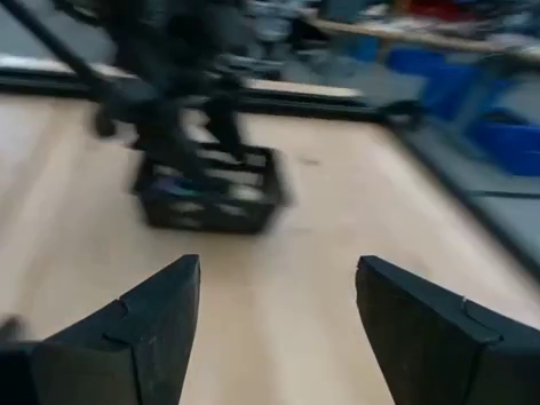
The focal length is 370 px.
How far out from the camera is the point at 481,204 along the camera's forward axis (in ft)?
1.62

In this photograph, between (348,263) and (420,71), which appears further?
(420,71)

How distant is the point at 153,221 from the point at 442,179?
0.42m

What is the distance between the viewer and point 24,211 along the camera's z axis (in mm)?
349

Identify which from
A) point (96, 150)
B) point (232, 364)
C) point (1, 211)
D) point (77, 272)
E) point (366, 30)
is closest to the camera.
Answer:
point (232, 364)

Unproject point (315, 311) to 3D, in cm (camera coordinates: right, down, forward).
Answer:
(3.8, 9.4, 32.1)

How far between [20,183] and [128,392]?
16.34 inches

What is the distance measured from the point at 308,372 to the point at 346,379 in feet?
0.09

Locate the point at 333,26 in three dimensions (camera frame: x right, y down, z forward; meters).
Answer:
(0.344, -0.963, 2.054)

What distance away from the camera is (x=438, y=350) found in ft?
0.23

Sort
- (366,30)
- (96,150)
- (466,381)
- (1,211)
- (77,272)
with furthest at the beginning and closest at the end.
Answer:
(366,30), (96,150), (1,211), (77,272), (466,381)

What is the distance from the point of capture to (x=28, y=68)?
577 mm

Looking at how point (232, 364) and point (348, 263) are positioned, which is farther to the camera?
point (348, 263)

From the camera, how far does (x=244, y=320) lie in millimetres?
299

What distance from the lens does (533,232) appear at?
2.18 m

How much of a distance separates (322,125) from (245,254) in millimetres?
367

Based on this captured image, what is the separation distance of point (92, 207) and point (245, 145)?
173 mm

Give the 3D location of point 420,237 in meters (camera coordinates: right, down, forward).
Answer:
(0.173, 0.040, 0.440)

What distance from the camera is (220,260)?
348 mm

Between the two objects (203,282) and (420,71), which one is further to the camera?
(420,71)

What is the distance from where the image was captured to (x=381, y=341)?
3.61 inches

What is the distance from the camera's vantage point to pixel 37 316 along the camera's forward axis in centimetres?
26.3

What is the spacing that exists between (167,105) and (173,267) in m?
0.20
